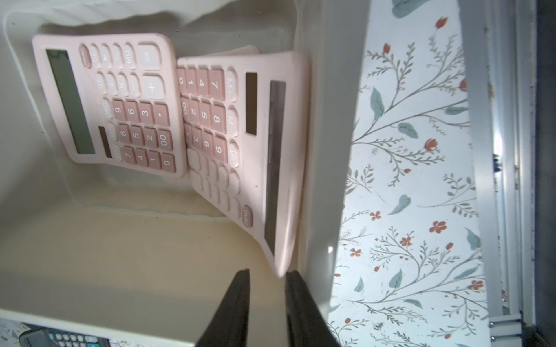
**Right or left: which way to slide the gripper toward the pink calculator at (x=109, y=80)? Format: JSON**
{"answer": "left"}

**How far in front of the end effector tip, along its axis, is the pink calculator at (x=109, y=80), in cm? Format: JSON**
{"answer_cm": 12.3}

